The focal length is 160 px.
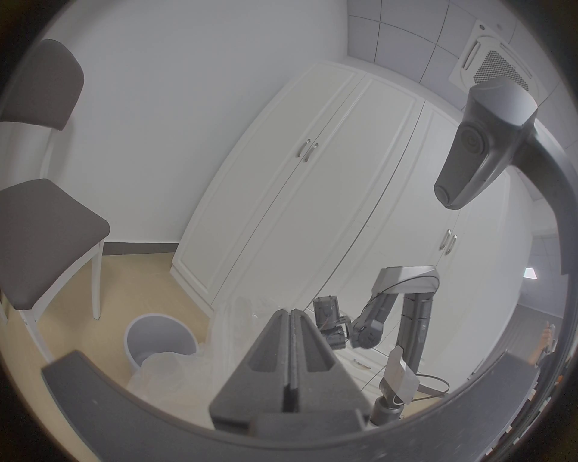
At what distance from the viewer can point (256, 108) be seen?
926 millimetres

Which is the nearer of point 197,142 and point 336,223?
point 336,223

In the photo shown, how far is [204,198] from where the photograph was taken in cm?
81.0

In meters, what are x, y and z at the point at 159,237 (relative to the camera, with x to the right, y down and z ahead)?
(-0.895, 0.042, 0.888)

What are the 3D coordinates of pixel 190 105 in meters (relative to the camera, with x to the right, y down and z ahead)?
(-0.502, -0.646, 0.574)

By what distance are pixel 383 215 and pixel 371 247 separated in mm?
146

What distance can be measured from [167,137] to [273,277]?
0.883 m

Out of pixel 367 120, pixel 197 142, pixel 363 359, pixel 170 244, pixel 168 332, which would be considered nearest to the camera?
pixel 168 332

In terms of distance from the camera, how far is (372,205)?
61.1 cm

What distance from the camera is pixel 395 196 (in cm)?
58.7

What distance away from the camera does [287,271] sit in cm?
68.1

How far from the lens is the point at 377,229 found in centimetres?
60.1

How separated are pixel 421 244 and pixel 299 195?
1.938 ft

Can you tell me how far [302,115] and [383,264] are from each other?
0.835m

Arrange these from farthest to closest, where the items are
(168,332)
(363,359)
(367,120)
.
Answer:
(367,120)
(363,359)
(168,332)

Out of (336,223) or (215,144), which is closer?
(336,223)

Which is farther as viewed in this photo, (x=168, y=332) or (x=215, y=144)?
(x=215, y=144)

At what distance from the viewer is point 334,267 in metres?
0.634

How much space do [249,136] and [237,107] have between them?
0.284 metres

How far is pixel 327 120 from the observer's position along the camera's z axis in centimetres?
67.8

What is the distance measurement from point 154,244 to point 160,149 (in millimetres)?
643

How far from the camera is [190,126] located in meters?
0.655

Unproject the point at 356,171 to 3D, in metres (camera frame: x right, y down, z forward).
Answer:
(0.302, -0.270, 0.635)
